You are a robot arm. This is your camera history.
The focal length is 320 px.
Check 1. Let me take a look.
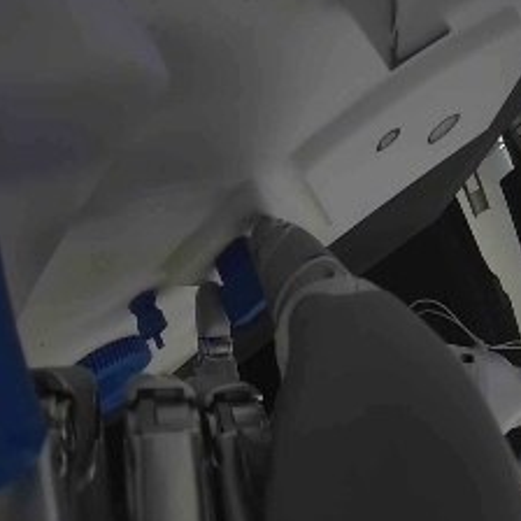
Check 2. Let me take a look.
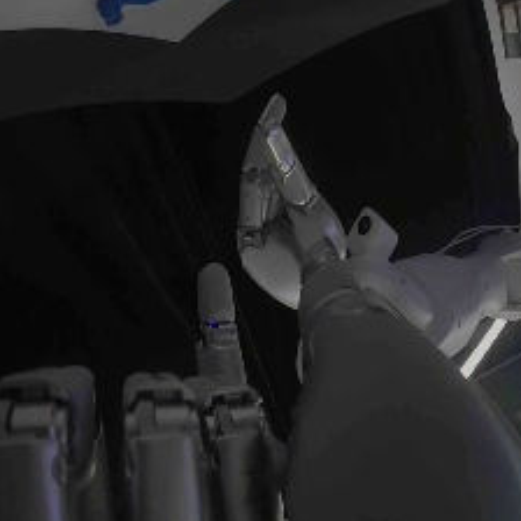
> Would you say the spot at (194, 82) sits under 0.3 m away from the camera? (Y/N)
N
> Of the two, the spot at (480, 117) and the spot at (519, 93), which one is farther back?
the spot at (519, 93)
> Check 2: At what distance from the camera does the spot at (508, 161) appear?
~1.446 m
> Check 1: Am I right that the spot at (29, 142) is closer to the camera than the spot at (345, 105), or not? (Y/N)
Y
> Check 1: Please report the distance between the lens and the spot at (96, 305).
~0.120 m
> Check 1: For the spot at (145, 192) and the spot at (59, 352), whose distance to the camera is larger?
the spot at (59, 352)
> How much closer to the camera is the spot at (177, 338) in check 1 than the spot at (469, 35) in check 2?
1.088 m
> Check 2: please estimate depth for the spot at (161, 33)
~0.349 m
